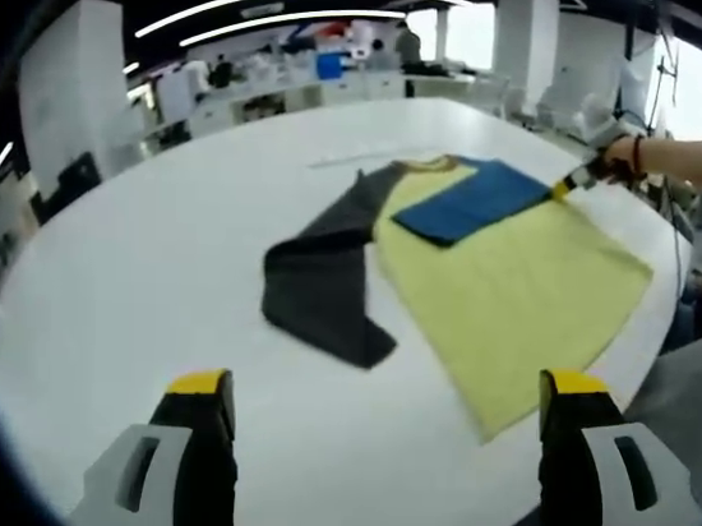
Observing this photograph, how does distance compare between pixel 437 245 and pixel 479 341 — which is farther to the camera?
pixel 437 245

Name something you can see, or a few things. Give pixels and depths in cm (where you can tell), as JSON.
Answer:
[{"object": "yellow shirt", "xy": [517, 301], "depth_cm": 23.3}, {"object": "round white table", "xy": [119, 266]}]

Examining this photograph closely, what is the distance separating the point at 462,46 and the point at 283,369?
20.651ft

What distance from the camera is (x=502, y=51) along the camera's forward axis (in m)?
2.852

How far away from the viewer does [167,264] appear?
324mm

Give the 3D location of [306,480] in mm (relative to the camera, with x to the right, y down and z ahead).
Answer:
(-36, 150, 142)

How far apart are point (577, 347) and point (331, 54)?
265.0cm

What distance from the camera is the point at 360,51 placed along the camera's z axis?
437.6 cm

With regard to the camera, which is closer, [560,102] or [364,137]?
[364,137]

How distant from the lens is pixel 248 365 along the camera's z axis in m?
0.214

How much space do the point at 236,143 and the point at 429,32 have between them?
20.013ft

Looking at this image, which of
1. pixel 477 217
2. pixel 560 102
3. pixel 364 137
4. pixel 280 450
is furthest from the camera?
pixel 560 102

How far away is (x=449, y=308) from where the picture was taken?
0.784 feet

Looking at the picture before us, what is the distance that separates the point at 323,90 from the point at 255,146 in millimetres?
1763

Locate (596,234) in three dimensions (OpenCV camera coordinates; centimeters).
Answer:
(38.2, -4.5, 29.4)

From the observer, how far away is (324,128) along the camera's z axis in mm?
705

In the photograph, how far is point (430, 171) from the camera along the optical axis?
0.440 m

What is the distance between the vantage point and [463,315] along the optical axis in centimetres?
23.0
